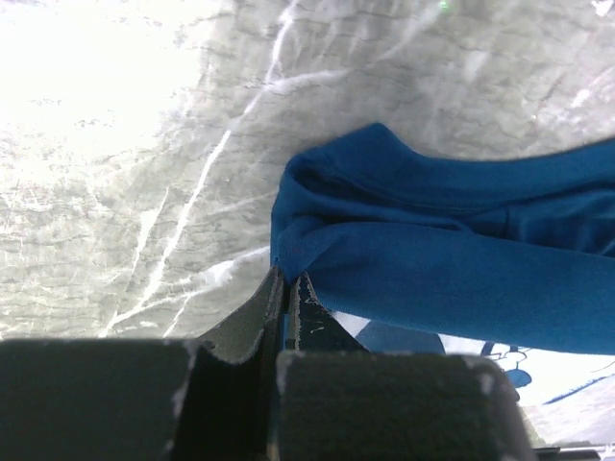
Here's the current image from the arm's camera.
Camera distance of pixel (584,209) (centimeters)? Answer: Approximately 18.5 centimeters
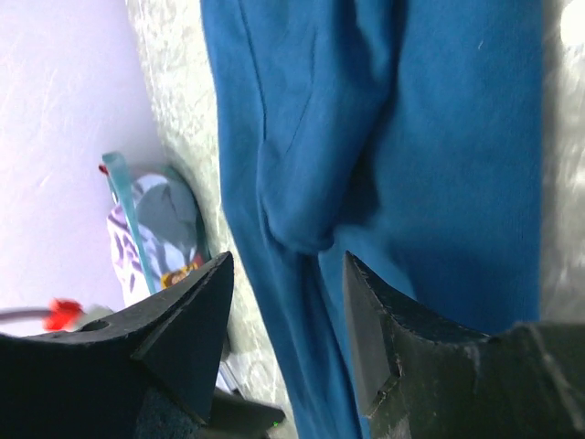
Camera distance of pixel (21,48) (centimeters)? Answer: Approximately 47.4 centimeters
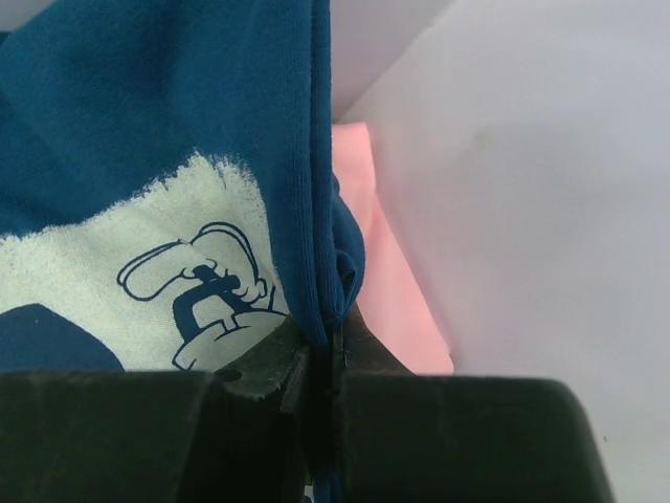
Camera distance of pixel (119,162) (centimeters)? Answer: Approximately 15.7 centimeters
